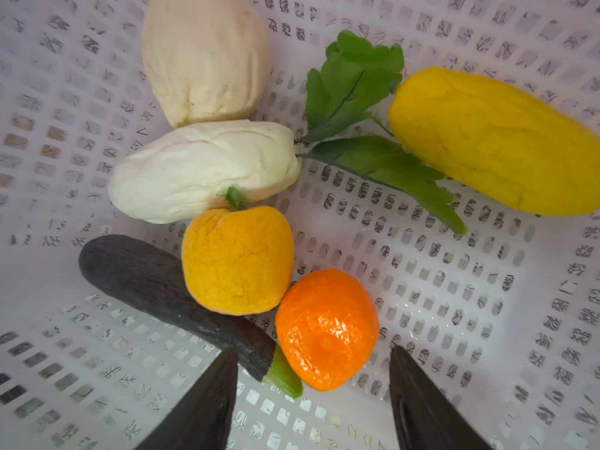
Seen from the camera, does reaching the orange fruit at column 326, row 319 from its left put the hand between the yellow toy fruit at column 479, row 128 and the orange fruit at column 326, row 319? No.
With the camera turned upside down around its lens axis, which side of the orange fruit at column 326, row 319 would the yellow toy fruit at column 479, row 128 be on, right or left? Left.
